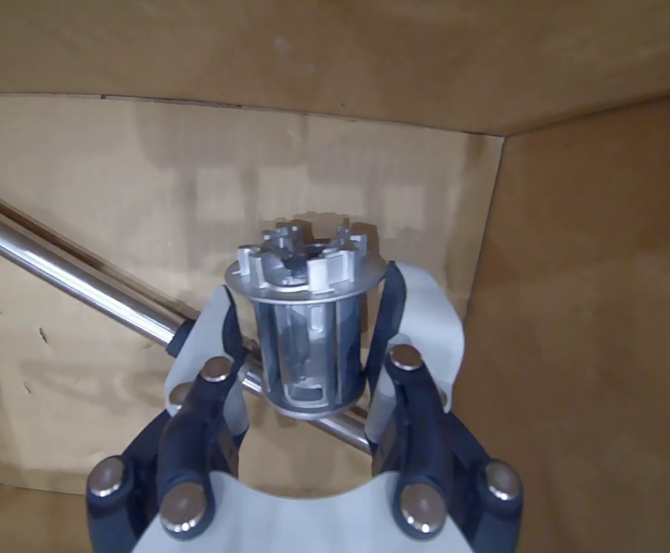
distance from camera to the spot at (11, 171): 13 centimeters
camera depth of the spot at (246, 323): 15 centimeters
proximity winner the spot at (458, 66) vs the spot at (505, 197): the spot at (458, 66)
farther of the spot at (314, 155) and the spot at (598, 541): the spot at (314, 155)
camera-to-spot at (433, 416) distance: 7 centimeters
